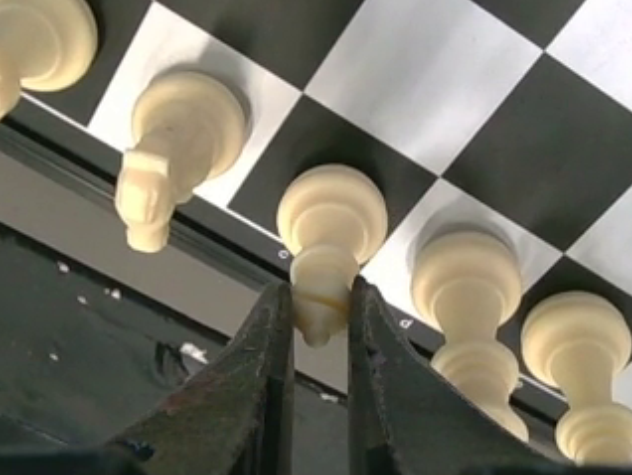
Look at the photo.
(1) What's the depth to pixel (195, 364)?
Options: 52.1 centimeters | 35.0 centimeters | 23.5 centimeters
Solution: 23.5 centimeters
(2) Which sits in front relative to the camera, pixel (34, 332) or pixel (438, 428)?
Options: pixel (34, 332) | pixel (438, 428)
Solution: pixel (438, 428)
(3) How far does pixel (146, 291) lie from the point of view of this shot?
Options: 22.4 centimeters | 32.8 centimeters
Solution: 22.4 centimeters
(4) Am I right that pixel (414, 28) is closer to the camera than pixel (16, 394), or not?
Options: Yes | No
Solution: Yes
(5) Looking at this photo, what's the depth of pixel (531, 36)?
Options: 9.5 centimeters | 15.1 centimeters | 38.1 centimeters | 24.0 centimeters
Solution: 15.1 centimeters
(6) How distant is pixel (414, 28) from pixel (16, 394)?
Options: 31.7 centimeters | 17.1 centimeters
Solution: 17.1 centimeters
